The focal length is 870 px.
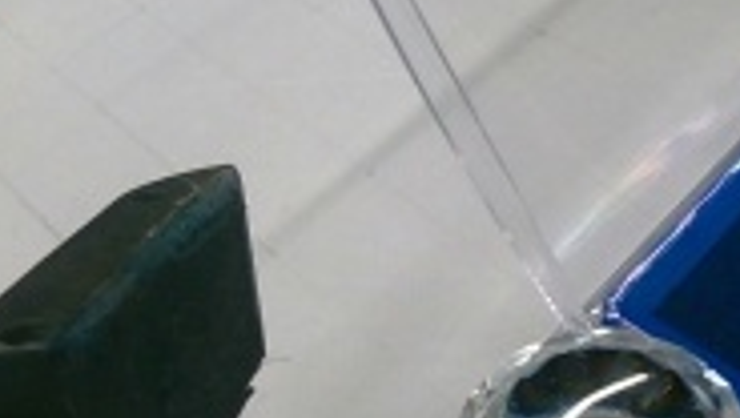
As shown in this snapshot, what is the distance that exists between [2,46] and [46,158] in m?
0.054

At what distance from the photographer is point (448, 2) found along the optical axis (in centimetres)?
22.7

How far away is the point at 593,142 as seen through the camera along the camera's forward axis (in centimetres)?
20.1

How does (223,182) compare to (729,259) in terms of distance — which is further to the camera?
(729,259)

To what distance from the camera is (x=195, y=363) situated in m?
0.092

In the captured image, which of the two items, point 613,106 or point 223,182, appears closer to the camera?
point 223,182

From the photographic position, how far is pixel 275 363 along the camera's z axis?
0.188m

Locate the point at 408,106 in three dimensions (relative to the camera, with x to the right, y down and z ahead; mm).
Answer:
(11, -26, 224)

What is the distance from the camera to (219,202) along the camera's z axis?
0.099 metres

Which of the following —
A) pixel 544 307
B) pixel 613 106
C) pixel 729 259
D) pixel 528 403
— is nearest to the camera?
pixel 528 403

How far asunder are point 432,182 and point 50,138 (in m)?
0.107

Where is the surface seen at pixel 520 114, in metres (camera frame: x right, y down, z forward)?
(0.037, -0.023, 0.212)

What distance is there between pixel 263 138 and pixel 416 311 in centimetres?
6.9

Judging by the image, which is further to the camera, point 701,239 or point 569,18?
point 569,18

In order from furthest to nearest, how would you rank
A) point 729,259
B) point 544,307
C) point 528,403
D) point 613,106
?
point 613,106 > point 544,307 > point 729,259 > point 528,403

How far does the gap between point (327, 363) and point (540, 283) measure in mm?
48

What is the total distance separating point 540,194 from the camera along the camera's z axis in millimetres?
195

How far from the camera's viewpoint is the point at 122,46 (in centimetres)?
26.8

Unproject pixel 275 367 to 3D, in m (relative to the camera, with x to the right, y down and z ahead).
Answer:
(-0.019, 0.033, 0.187)

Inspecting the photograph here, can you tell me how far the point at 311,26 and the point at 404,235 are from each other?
3.19 inches

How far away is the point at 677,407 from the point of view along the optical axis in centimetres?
8.8

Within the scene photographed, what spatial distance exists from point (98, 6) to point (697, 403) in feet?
0.787

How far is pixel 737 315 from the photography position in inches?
5.86
